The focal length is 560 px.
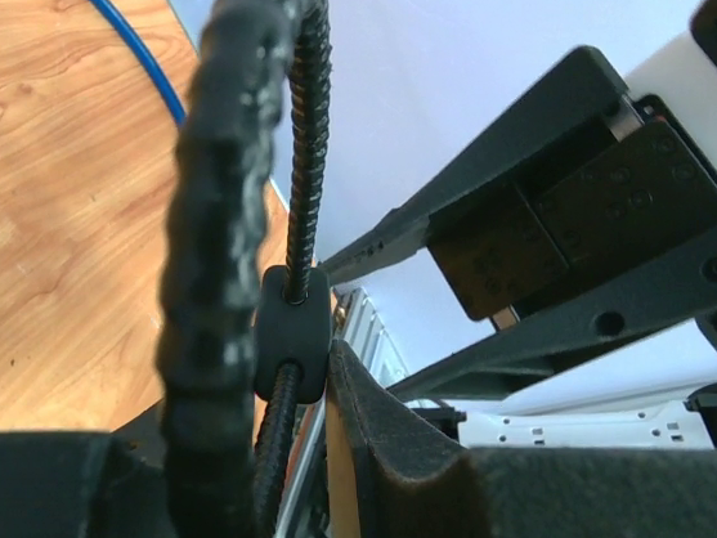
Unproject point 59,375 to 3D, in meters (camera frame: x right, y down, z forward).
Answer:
(-0.188, 0.067, 0.328)

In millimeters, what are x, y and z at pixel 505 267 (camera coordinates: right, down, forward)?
(56, -1, 225)

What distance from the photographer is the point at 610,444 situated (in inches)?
18.90

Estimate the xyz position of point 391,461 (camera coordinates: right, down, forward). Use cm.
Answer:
(0.4, 2.3, 6.8)

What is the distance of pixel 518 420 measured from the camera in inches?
20.28

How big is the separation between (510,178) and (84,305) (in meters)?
0.294

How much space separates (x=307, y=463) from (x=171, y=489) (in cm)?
52.0

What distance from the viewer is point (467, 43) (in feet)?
2.121

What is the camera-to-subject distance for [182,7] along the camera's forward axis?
0.669 meters

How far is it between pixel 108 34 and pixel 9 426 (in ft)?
1.157

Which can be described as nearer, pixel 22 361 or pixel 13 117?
pixel 22 361

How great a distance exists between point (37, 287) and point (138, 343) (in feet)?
0.289

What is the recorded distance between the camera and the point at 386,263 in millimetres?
221

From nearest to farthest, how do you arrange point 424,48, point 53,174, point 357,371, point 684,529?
point 684,529
point 357,371
point 53,174
point 424,48

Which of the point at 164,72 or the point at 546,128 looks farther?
the point at 164,72

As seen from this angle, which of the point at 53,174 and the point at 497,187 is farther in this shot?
the point at 53,174

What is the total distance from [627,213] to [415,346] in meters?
0.694

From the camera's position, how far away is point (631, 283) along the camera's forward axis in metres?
0.182

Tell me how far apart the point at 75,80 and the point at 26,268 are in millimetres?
176

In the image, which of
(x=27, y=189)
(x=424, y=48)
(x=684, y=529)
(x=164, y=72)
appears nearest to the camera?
(x=684, y=529)

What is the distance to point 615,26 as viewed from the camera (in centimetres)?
61.8

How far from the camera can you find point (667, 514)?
0.034 meters

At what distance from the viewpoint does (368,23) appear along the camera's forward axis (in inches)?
25.64
